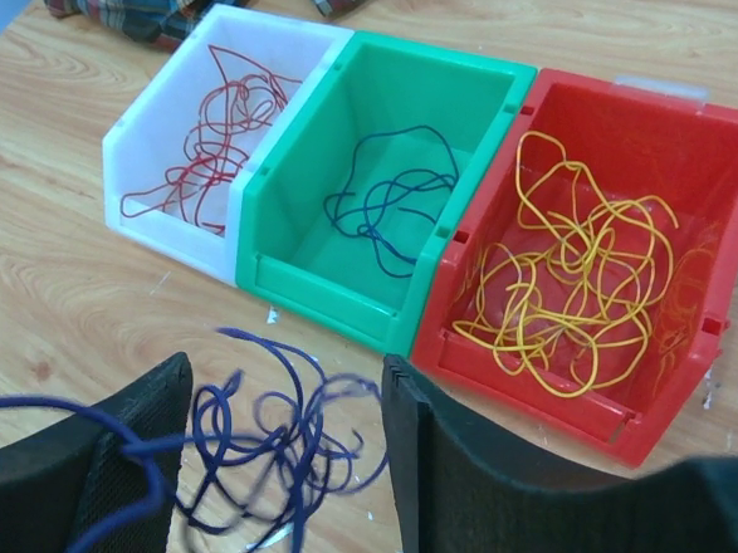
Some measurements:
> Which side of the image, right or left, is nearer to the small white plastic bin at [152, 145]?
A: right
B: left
B: left
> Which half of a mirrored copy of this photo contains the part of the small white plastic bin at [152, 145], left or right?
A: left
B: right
B: right
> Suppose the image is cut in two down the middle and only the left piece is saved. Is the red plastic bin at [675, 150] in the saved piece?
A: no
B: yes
A: no
